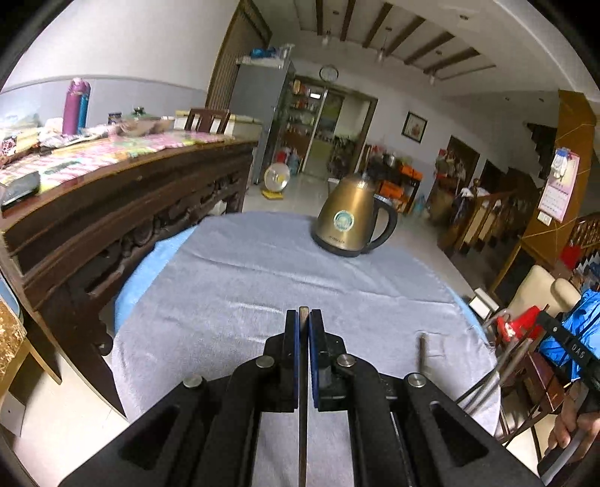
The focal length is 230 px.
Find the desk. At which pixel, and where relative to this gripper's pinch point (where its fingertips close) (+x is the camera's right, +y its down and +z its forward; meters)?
(233,300), offset (-0.115, 0.040, 0.254)

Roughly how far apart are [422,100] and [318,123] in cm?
231.5

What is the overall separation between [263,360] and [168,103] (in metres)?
2.094

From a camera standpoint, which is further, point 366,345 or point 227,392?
point 366,345

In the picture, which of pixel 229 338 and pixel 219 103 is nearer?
pixel 229 338

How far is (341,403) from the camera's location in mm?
65

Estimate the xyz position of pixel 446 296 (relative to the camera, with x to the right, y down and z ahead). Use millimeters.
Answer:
(451, 121, 595)

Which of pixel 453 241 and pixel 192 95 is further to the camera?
pixel 453 241

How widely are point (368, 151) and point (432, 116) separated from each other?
175.1 centimetres

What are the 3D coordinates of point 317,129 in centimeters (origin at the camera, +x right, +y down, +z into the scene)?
(37.4, -270.1, 431.2)

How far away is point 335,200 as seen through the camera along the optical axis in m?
0.589

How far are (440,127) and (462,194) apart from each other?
93.78 inches

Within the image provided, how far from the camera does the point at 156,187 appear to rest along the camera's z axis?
1.198 feet

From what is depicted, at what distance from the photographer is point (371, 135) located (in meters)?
4.022

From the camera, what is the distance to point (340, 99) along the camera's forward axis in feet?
12.688

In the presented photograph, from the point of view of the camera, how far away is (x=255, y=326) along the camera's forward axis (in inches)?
13.75

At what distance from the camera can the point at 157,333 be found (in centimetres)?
27.5

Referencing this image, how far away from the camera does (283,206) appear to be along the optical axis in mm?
2555

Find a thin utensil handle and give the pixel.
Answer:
[303, 393]
